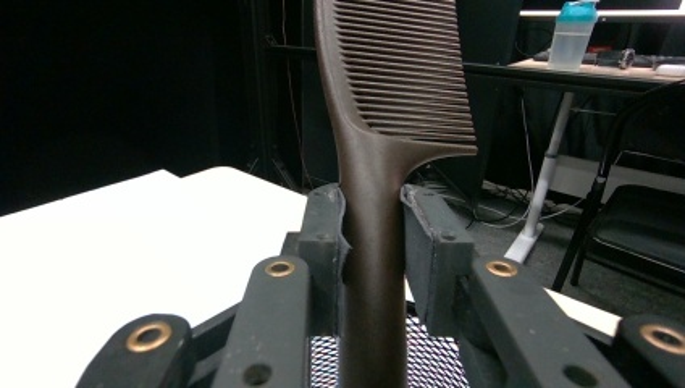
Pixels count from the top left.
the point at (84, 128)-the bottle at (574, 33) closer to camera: bottle at (574, 33)
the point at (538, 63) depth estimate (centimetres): 103.4
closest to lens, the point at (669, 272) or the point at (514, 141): point at (669, 272)
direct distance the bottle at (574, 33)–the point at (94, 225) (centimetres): 107.2
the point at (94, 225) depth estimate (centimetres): 35.6
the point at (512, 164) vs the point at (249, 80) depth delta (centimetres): 32.8
